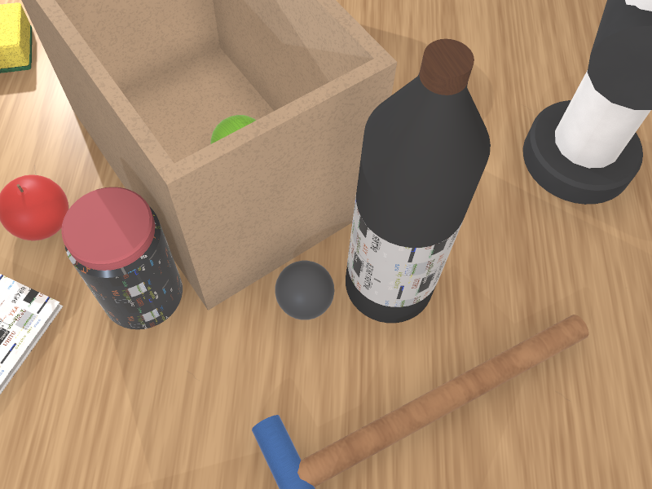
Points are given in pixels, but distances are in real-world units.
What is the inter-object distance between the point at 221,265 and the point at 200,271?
0.85 inches

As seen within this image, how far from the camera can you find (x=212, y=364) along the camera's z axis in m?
0.619

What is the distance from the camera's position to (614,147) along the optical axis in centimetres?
66.6

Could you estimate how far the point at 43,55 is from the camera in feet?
2.604

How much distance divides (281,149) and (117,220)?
0.145 metres

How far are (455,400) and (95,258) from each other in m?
0.326

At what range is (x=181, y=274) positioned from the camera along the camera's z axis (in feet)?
2.172

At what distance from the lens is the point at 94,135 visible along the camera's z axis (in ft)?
2.276

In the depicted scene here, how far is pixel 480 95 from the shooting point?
0.784 m

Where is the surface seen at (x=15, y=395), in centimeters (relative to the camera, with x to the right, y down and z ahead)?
(-28.1, 13.7, 60.0)

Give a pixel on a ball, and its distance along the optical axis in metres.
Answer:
[304,290], 0.599 metres

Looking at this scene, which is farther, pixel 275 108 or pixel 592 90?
pixel 275 108

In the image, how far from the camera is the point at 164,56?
0.761 meters

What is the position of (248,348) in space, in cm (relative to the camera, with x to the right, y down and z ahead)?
(-7.4, 9.8, 62.7)

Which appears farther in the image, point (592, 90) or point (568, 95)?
point (568, 95)

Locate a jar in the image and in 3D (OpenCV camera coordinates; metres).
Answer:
(123, 257), at (-0.157, 0.010, 0.515)

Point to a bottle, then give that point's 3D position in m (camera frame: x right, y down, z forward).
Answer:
(415,186), at (0.059, -0.038, 0.438)

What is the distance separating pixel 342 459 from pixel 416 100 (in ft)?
1.015

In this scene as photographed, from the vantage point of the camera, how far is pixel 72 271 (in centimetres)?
66.0

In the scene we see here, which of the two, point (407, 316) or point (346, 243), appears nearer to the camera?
point (407, 316)
